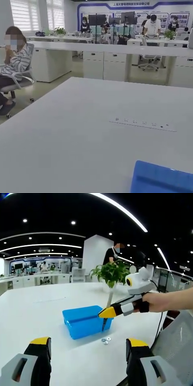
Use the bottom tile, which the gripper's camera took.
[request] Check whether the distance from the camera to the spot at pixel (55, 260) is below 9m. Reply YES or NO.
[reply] YES
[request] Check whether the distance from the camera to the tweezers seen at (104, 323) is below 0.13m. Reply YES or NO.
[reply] NO
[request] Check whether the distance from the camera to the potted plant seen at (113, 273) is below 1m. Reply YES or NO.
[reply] YES
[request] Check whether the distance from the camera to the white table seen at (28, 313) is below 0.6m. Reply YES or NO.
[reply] YES
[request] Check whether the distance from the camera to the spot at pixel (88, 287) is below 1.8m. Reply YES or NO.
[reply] YES
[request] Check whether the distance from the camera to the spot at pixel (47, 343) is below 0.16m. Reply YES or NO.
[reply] YES
